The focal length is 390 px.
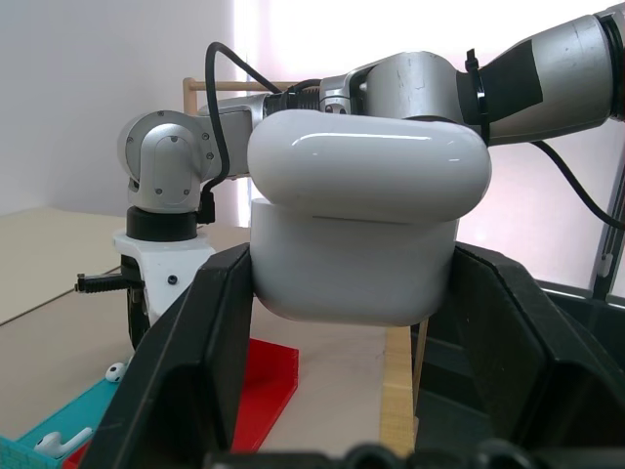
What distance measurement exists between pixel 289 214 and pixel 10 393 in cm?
31.6

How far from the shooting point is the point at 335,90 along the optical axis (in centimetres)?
26.3

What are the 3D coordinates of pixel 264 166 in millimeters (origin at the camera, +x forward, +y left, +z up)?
(77, 10, 14)

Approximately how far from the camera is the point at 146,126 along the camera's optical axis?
24.9cm

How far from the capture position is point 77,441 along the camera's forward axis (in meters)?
0.23

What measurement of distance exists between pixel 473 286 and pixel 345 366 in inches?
10.78

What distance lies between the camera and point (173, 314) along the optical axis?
6.9cm

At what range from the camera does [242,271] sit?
0.09 meters

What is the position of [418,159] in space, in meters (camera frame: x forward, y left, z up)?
(0.074, -0.020, 0.015)

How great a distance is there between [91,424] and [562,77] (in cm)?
37.1

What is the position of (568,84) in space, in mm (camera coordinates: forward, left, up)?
(226, -153, 92)

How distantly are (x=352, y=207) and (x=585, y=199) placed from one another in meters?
0.30

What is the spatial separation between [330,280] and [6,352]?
371 mm

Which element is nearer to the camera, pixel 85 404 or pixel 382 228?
pixel 382 228

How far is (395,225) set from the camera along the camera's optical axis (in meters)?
0.09

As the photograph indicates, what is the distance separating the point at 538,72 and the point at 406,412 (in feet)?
0.81

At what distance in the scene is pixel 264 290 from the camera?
94 mm

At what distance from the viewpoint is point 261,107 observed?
0.939 ft

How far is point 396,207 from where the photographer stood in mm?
79

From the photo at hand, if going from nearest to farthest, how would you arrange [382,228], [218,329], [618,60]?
[218,329], [382,228], [618,60]

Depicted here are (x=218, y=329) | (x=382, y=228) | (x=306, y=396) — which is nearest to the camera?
(x=218, y=329)

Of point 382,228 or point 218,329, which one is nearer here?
point 218,329

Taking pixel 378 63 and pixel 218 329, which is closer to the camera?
pixel 218 329
